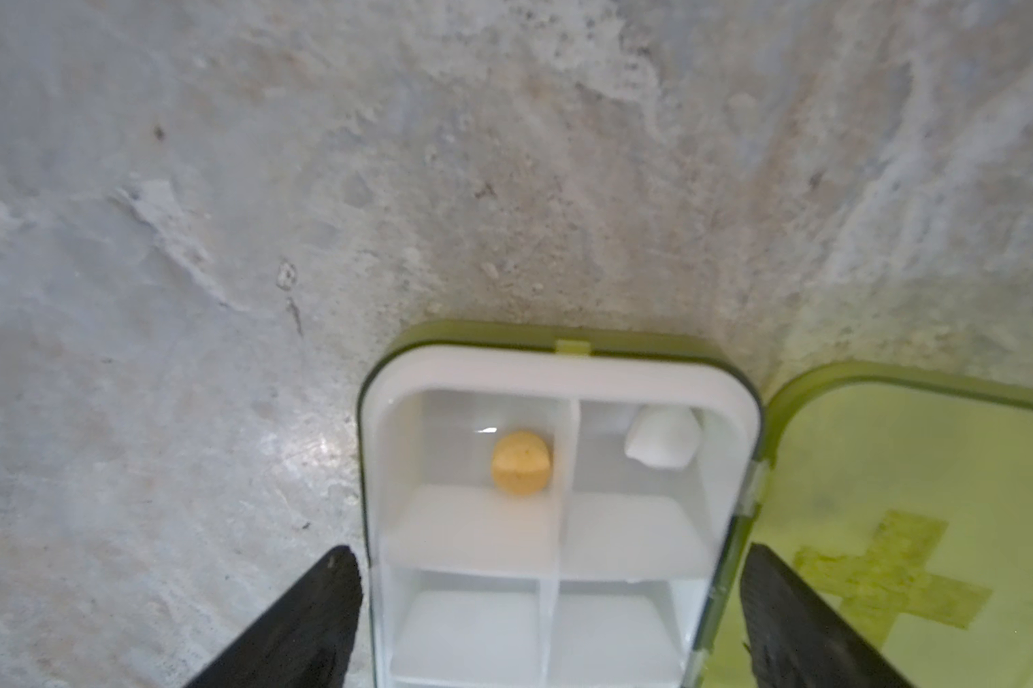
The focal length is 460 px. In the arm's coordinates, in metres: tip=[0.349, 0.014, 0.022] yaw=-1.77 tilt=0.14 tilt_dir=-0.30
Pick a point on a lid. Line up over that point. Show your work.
Lid: at (995, 522)
Going straight down, the gripper lands at: (544, 528)
Offset right in the image: about 0.099 m
Offset up in the image: about 0.004 m
Image right, in the arm's axes = (cos(yaw), sin(yaw)) = (cos(-1.77), sin(-1.77)) = (-0.198, -0.980)
Image up, in the arm's axes = (-sin(yaw), cos(yaw)) = (0.980, -0.198)
Move = offset right * image right + offset up * image up = 0.099 * (-0.198, -0.980) + 0.004 * (0.980, -0.198) = (-0.016, -0.098) m
New position = tip + move = (0.349, 0.014) + (-0.016, -0.098) = (0.333, -0.084) m
Distance to move = sqrt((-0.016)^2 + (-0.098)^2) = 0.099 m
Lined up before the move (within 0.02 m)? 0.099 >= 0.02, so no
